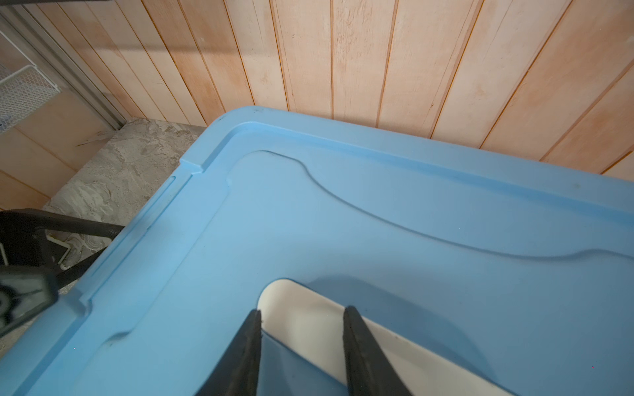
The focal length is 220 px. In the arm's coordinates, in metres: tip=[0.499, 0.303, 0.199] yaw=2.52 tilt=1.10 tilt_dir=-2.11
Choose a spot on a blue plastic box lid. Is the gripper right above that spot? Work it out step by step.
Blue plastic box lid: at (476, 248)
Where the gripper would land: (300, 321)
Gap right in the picture ≈ 0.085 m
Gap up in the picture ≈ 0.026 m
Picture right, in the arm's axes = (cos(yaw), sin(yaw)) = (cos(2.52), sin(2.52)) = (-0.813, 0.582)
Picture up, in the arm's axes = (-sin(yaw), cos(yaw)) = (-0.582, -0.813)
Move = gap right * picture right + gap up * picture up = 0.085 * (-0.813, 0.582) + 0.026 * (-0.582, -0.813) = (-0.084, 0.028) m
Target = tip + move = (0.499, 0.303) + (-0.084, 0.028) = (0.415, 0.331) m
Length of the move = sqrt((-0.084)^2 + 0.028^2) = 0.089 m
Lined up (within 0.02 m)? 0.089 >= 0.02, so no
